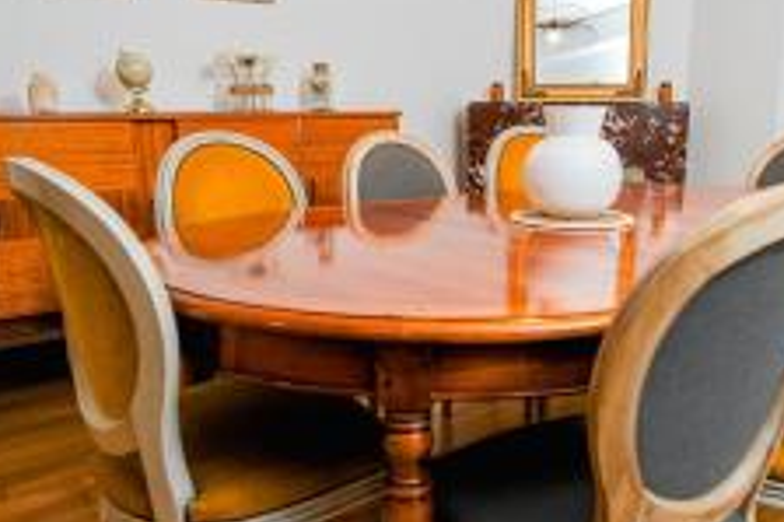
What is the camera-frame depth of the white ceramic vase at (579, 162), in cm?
154.7
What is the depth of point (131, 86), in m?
2.664
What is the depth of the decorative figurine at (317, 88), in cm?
327.5
